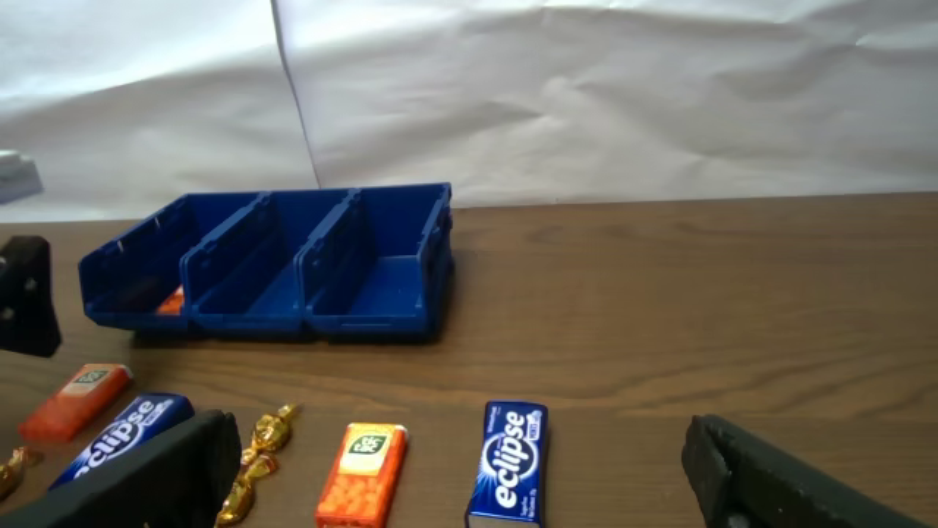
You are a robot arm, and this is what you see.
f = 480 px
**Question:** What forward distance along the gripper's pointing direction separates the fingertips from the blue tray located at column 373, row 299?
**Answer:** 12.1 in

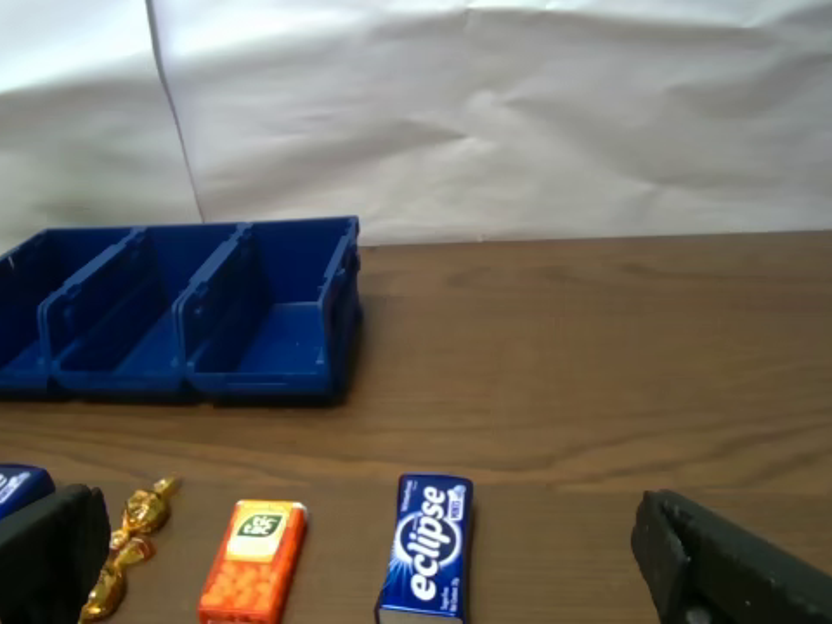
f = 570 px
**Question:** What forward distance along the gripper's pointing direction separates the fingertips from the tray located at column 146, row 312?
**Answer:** 14.2 in

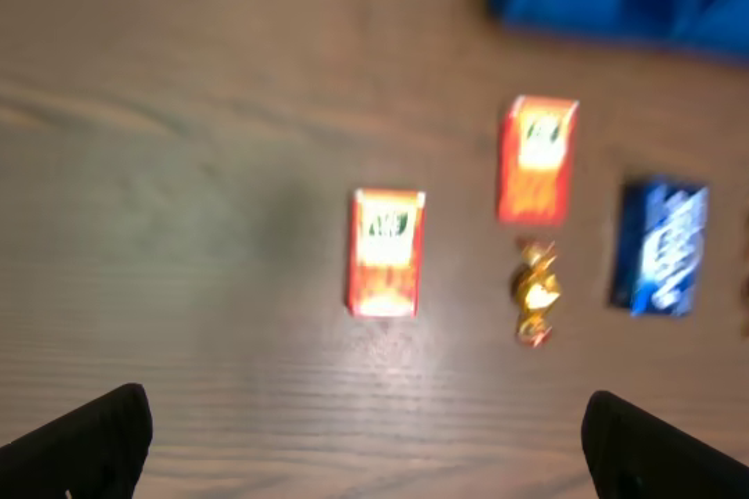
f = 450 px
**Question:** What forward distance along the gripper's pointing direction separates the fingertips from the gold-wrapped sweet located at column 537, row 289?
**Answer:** 5.9 in

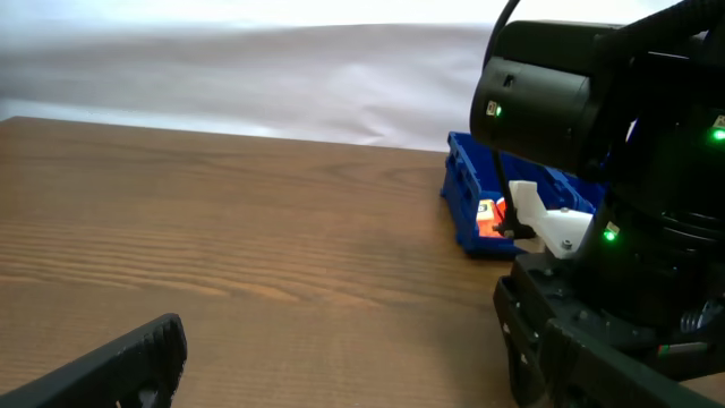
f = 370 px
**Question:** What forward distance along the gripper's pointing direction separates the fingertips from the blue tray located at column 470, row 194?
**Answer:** 11.1 in

